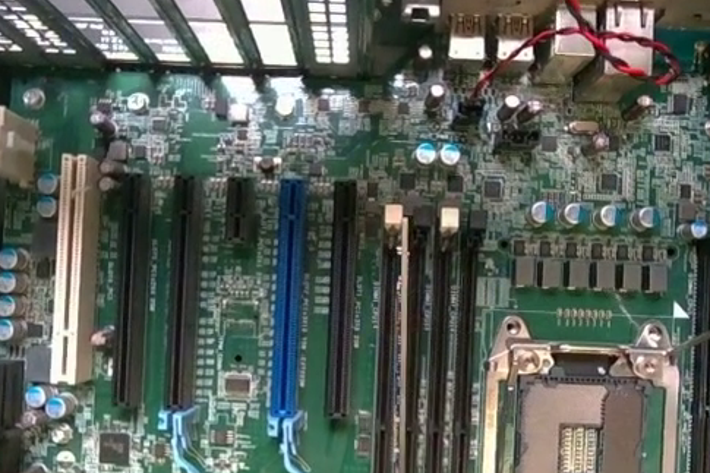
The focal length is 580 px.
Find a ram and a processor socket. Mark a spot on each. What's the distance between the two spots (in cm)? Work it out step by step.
Ram: pixel (394, 360), depth ≈ 22.4 cm
Processor socket: pixel (581, 441), depth ≈ 22.5 cm
Gap across the image ≈ 8.0 cm
Depth gap = 22.5 − 22.4 = 0.1 cm
Straight-line distance = √(gap across the image² + depth gap²) = √(8.0² + 0.1²) = 8.0 cm
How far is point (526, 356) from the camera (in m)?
0.220
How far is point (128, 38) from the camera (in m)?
0.203
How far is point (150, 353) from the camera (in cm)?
22.6
